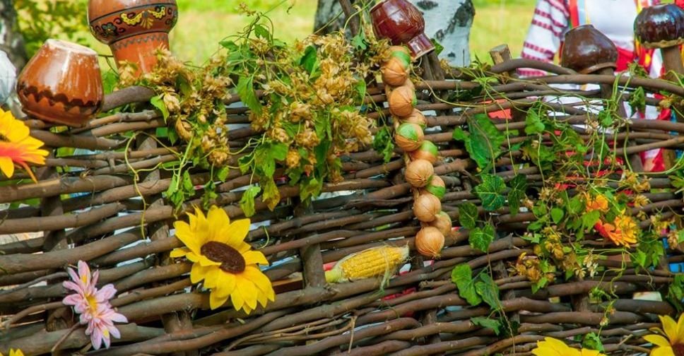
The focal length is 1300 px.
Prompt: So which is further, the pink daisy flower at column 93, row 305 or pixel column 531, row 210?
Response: pixel column 531, row 210

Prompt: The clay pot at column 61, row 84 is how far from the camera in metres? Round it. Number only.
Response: 2.3

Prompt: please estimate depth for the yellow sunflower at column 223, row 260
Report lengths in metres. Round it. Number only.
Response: 2.5

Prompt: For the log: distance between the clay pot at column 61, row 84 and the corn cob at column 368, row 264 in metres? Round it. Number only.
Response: 0.8

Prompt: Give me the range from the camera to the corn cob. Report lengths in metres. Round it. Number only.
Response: 2.7

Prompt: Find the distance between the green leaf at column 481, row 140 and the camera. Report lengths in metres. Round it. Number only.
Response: 2.8

